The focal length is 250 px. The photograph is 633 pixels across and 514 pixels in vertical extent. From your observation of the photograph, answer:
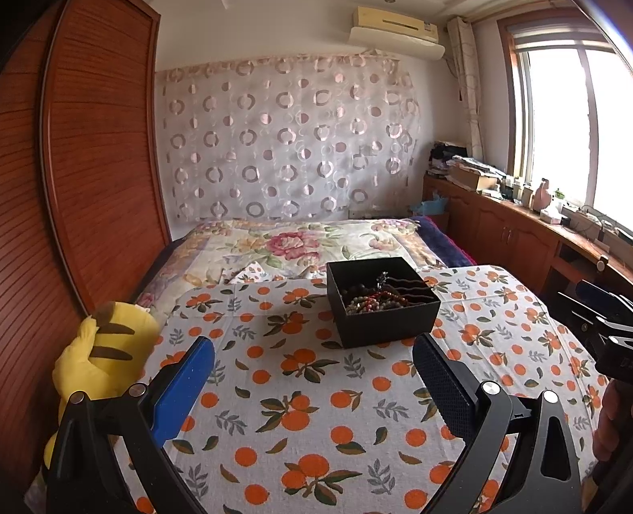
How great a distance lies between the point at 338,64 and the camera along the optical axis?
165.0 centimetres

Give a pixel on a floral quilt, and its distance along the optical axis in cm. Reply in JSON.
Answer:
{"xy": [298, 243], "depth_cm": 124.1}

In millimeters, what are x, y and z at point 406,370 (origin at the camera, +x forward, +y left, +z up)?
(257, -108, -134)

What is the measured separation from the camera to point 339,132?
76.25 inches

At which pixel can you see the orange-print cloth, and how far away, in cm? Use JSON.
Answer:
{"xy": [307, 396], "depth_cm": 23.4}

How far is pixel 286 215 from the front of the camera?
2.219 meters

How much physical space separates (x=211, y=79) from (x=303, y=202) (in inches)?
56.80

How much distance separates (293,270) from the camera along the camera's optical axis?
1031 millimetres

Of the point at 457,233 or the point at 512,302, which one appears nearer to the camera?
the point at 512,302

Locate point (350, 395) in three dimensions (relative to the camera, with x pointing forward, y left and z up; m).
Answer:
(0.234, -0.037, -0.147)

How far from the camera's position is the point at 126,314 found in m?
0.426

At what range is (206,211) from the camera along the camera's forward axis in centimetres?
208.6

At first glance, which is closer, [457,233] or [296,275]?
[296,275]

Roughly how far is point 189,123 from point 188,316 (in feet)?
6.774

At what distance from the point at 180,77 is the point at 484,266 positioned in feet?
8.132

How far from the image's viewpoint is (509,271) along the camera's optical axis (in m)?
1.228

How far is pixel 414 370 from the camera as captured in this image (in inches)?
10.11

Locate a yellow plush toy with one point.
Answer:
(101, 356)

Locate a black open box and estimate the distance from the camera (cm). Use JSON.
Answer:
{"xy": [389, 325], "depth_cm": 28.6}

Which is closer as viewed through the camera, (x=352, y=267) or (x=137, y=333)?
(x=352, y=267)

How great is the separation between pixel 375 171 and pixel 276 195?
917 mm

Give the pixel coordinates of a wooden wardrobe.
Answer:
(81, 174)
